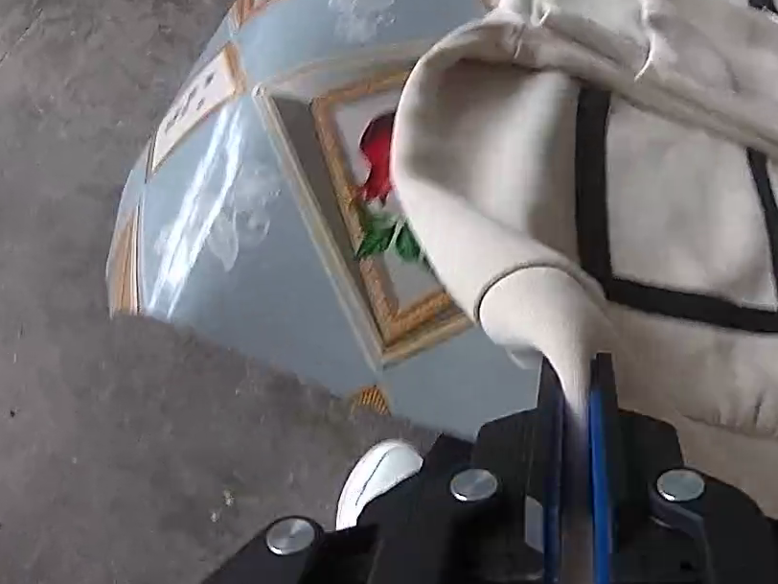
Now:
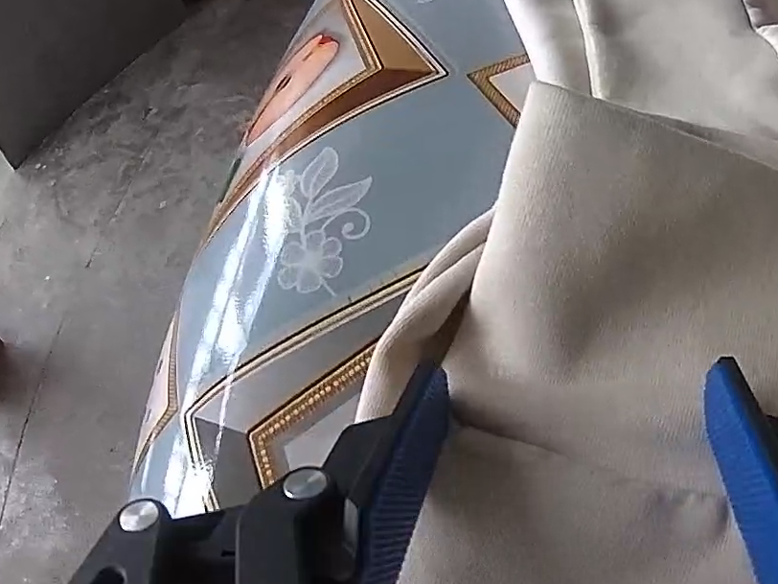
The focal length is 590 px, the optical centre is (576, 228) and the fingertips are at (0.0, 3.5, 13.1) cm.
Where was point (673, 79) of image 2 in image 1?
out of view
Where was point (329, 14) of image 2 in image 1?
out of view
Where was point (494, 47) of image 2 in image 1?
out of view
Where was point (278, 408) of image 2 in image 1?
[333, 90]
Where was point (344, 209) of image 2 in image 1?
[379, 7]
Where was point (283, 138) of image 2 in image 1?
out of view
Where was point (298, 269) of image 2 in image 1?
[348, 29]
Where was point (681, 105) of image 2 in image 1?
[580, 9]
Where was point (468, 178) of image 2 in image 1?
[452, 13]
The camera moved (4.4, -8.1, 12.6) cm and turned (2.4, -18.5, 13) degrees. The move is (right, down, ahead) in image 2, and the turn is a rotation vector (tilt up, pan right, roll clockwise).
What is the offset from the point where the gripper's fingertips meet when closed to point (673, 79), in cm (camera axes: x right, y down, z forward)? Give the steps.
Same point in image 1: out of view, so can't triangulate
Depth ≈ 19.6 cm
Right of the camera ≈ 3.3 cm
Down from the camera ≈ -5.1 cm
Offset = (right, down, depth) - fingertips = (3.3, -5.1, 19.6) - (0.0, 3.5, 13.1) = (3.3, -8.6, 6.5) cm
Would closing now pinch that exact spot? no
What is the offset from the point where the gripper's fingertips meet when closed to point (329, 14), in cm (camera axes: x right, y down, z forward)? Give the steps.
Same point in image 1: out of view, so can't triangulate
Depth ≈ 27.7 cm
Right of the camera ≈ -13.0 cm
Down from the camera ≈ -11.2 cm
Offset = (right, down, depth) - fingertips = (-13.0, -11.2, 27.7) - (0.0, 3.5, 13.1) = (-13.0, -14.7, 14.6) cm
Would closing now pinch that exact spot? no
